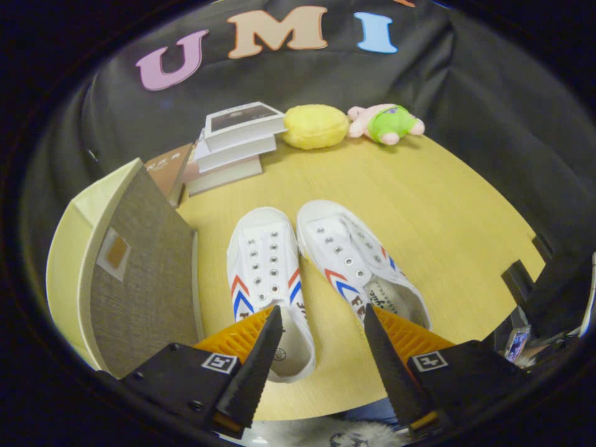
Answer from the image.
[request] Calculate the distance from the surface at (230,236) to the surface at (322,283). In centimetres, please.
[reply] It's about 16.3cm.
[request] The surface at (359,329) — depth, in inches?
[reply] It's about 7.5in away.
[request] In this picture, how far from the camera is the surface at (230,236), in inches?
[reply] It's roughly 12.0in from the lens.
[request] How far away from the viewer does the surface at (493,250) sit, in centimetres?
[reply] Depth: 21.2cm.
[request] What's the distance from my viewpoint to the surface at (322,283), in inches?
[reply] It's roughly 9.3in from the lens.
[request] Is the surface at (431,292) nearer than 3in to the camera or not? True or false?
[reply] false
